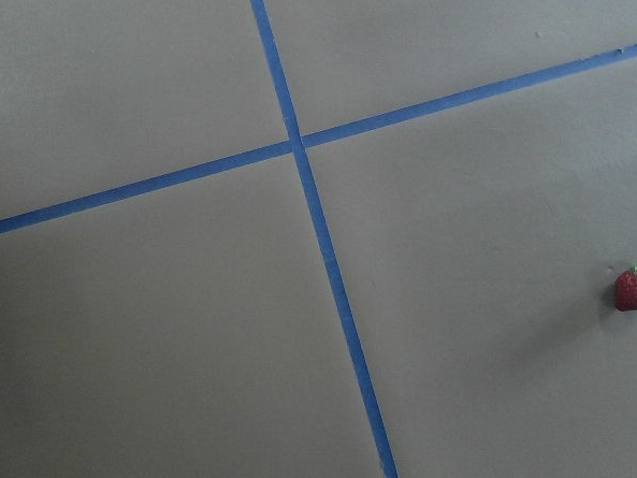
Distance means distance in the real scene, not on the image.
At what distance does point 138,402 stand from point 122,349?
1.62 inches

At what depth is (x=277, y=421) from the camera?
0.375 meters

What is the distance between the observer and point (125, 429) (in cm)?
37.5

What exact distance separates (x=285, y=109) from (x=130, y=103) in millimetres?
120

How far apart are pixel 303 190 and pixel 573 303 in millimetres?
224

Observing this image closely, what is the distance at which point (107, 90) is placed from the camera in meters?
0.391

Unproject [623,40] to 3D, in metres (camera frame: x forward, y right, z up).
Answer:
(0.392, 0.242, 0.158)

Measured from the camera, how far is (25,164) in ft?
1.272

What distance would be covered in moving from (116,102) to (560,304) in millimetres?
376

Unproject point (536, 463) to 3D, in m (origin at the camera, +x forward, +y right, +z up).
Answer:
(0.373, 0.165, -0.170)

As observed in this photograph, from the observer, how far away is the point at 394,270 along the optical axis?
1.255ft

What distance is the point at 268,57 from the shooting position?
39.3cm

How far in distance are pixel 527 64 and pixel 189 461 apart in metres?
0.401

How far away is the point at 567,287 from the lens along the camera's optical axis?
0.380 meters

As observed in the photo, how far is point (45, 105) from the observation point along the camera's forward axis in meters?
0.391

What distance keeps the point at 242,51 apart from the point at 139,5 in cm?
8.9

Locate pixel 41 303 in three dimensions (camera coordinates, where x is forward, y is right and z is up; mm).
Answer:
(381, -210, -49)

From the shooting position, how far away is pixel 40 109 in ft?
1.281
